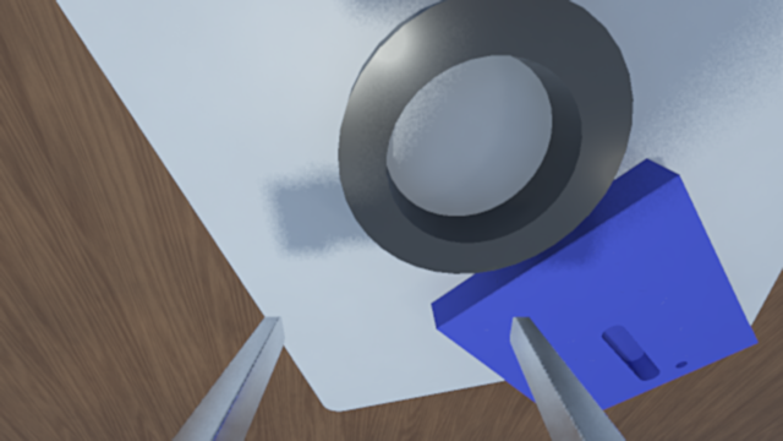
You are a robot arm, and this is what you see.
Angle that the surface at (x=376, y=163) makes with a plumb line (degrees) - 90 degrees
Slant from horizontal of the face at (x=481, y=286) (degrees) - 90 degrees
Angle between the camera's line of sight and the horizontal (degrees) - 58 degrees
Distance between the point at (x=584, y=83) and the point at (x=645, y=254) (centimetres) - 10.0cm
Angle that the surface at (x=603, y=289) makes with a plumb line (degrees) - 90 degrees
